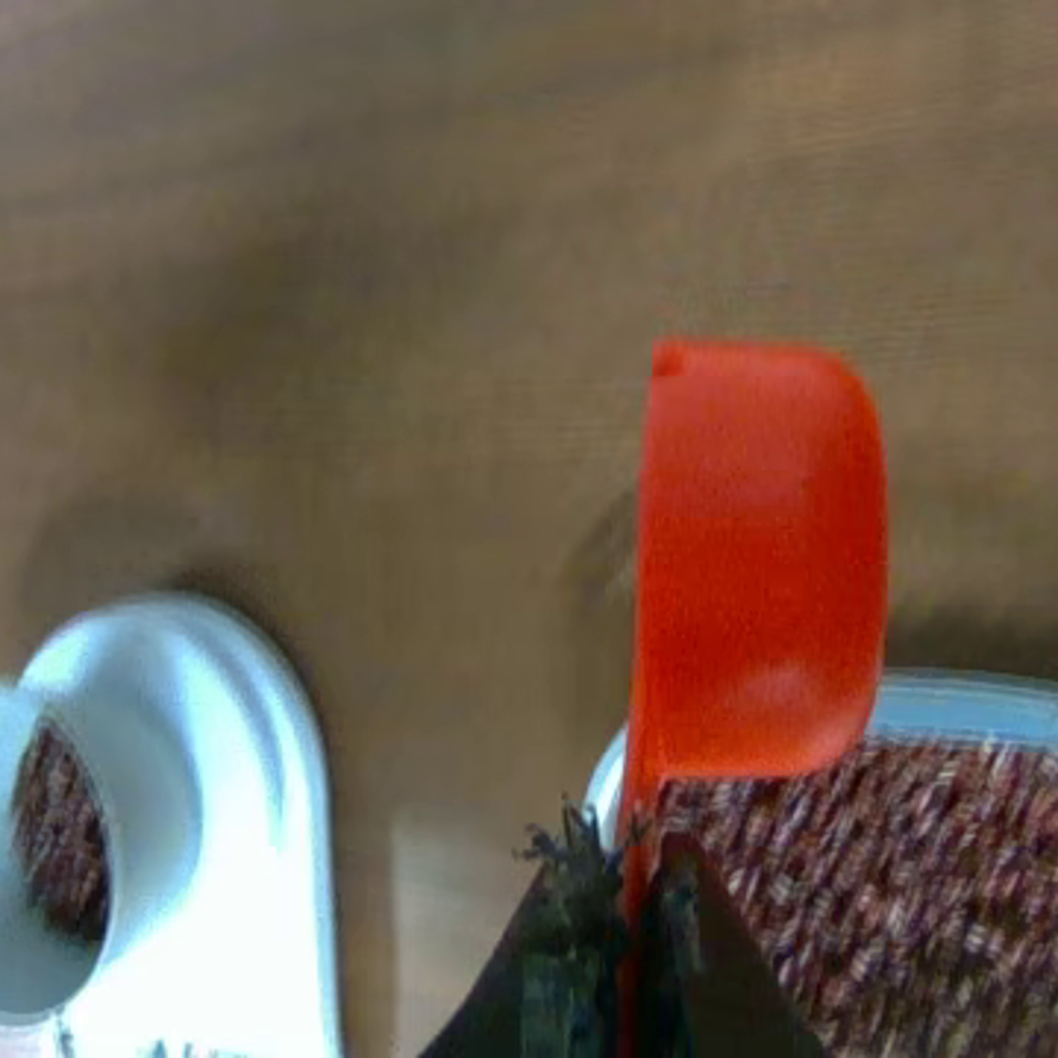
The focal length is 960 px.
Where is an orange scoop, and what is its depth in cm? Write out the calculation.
Location: (759, 471)
Edge pixels: (749, 778), (773, 347)
Span in pixels = sqrt((773 - 749)**2 + (778 - 347)**2) = 432 px
Physical span ~ 4.9 cm
Depth = focal length * physical span / span in pixels = 960 * 4.9 / 432 = 10.9 cm
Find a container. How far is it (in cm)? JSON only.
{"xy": [930, 706], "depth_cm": 22.8}
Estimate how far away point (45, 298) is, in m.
0.445
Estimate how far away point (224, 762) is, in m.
0.350
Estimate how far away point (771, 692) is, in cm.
9.8
